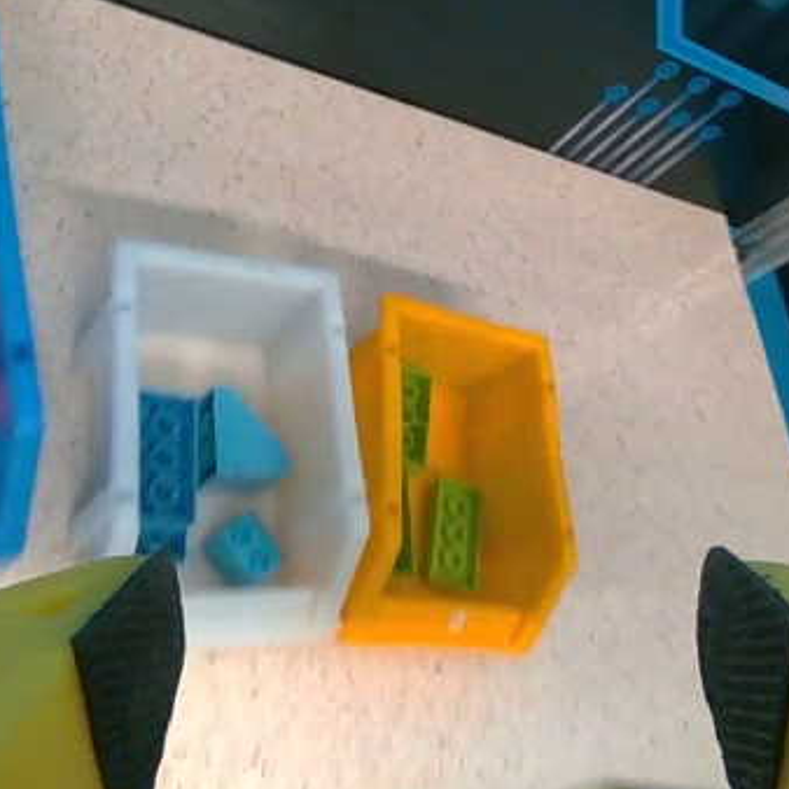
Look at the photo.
Query: Taking the white bin at <225, 276> as the starting point, is the orange-yellow bin at <535, 484> up or down in the frame?
Result: Down
Query: Is the blue bin at <10, 344> found to the left or right of the orange-yellow bin at <535, 484> in this wrist-cam image?
Result: Left
Query: For the white bin at <225, 276> to come in line with the fixed gripper, does it have to move right?
Result: Yep
